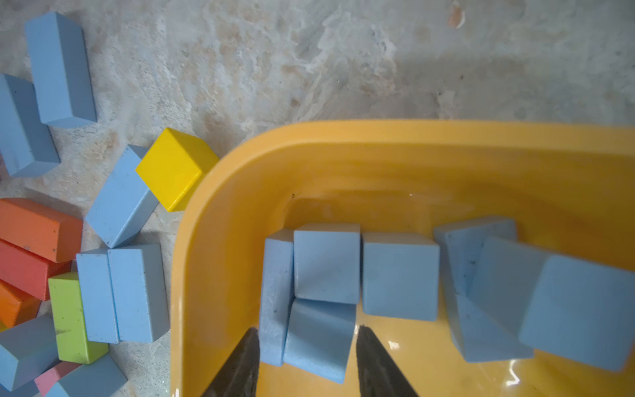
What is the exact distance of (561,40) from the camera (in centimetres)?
10.1

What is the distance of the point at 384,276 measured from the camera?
0.312 ft

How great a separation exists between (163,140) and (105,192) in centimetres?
6.9

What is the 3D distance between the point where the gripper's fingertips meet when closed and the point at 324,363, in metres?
0.020

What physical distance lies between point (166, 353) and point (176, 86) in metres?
0.178

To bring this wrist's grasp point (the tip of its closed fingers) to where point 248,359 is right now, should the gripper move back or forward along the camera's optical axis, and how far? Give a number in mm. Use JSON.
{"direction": "back", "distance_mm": 21}

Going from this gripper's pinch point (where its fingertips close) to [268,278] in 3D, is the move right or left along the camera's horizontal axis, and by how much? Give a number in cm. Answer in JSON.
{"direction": "left", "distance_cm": 2.0}

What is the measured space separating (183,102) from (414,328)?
0.624ft

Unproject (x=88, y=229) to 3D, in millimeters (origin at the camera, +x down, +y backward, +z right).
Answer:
(14, -172, -170)

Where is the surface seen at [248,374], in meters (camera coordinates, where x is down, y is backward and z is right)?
(0.050, -0.073, -0.020)

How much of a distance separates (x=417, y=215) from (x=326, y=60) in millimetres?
94

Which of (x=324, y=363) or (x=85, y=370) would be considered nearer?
(x=324, y=363)

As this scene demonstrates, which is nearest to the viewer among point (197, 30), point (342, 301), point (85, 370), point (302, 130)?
point (302, 130)

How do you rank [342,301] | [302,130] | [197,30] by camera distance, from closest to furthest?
1. [302,130]
2. [342,301]
3. [197,30]

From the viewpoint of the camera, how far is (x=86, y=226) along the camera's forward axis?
6.77 inches

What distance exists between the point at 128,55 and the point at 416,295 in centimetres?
22.1

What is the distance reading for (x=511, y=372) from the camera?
11.5 cm

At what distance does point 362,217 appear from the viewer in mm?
124

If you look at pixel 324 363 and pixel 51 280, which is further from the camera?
pixel 51 280

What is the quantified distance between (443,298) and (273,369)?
11.1 centimetres

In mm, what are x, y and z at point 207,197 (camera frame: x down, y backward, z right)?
(-4, -71, -32)

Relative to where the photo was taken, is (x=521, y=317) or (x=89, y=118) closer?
(x=521, y=317)

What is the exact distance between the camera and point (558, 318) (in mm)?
69

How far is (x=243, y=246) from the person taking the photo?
0.107 meters

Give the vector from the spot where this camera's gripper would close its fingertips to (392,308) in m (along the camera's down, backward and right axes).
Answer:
(-0.011, 0.000, 0.036)

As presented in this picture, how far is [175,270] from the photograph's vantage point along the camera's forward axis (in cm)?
7.7

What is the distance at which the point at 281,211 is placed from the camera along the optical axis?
0.422ft
